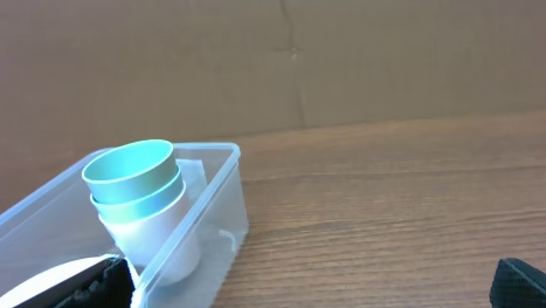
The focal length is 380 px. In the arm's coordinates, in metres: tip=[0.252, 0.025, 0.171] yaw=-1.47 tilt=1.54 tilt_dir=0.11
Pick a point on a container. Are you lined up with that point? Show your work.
Container: pixel (48, 232)
Spot straight below the gripper: below the picture
Offset right in the picture ≈ -0.271 m
Offset up in the picture ≈ 0.212 m
Picture right, in the arm's axes = (cos(yaw), sin(yaw)) = (cos(-1.47), sin(-1.47)) = (0.101, -0.995)
Picture up, in the arm's axes = (-sin(yaw), cos(yaw)) = (0.995, 0.101)
Move = offset right * picture right + offset up * picture up = -0.271 * (0.101, -0.995) + 0.212 * (0.995, 0.101) = (0.184, 0.291) m
Target = tip + move = (0.252, 0.025) + (0.184, 0.291) = (0.436, 0.316) m
Length of the move = sqrt(0.184^2 + 0.291^2) = 0.344 m
Lined up (within 0.02 m)? 0.344 >= 0.02, so no
